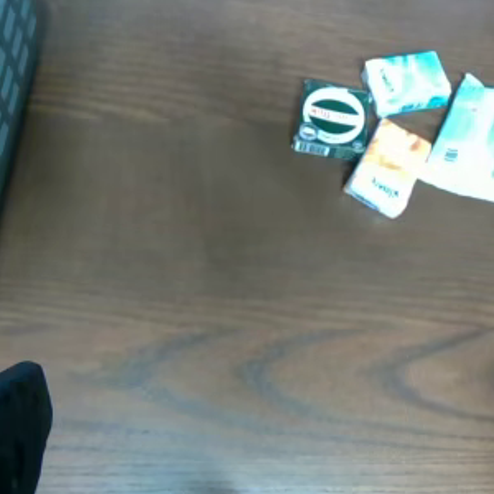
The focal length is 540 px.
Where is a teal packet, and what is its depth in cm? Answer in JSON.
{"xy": [330, 137], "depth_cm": 47.2}
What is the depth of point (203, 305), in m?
0.431
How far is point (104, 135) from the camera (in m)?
0.468
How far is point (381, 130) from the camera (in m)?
0.472
